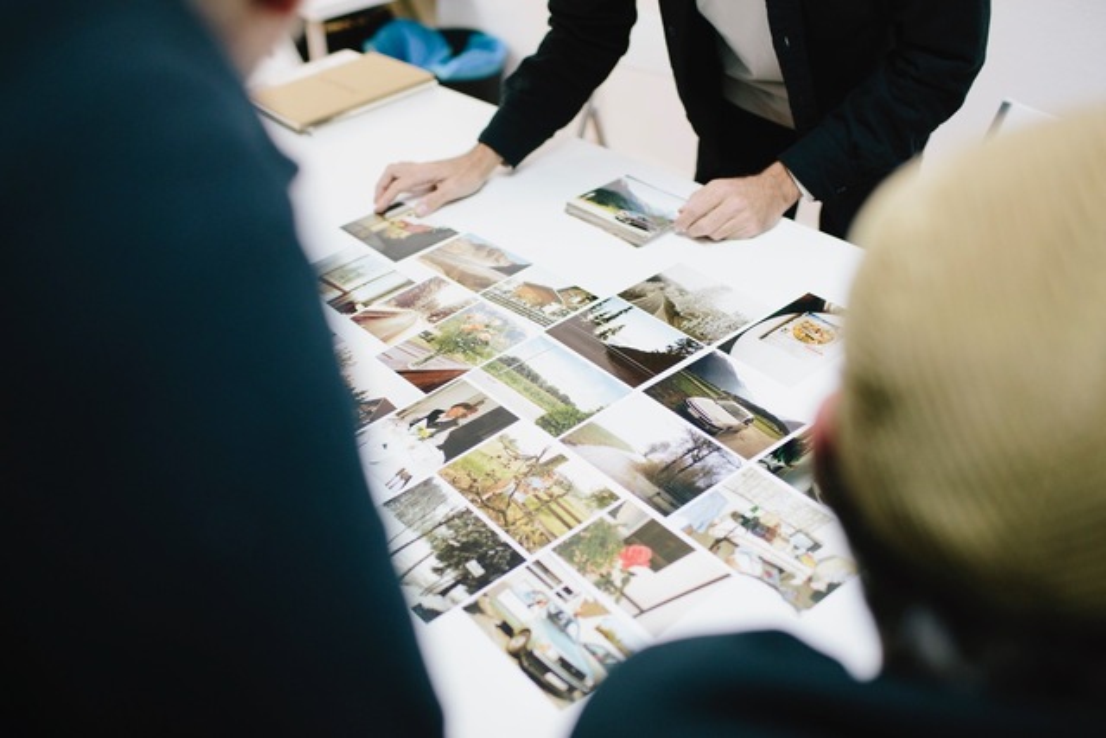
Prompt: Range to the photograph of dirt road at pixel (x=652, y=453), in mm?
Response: around 1024 millimeters

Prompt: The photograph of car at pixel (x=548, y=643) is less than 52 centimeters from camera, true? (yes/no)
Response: no

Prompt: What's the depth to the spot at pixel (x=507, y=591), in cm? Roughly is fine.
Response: around 92 centimeters

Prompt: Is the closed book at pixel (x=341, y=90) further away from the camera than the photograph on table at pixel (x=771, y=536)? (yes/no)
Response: yes

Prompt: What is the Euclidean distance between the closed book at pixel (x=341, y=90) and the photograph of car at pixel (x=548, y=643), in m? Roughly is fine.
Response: around 1.02 meters

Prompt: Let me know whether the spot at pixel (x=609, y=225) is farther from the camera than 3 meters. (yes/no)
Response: no

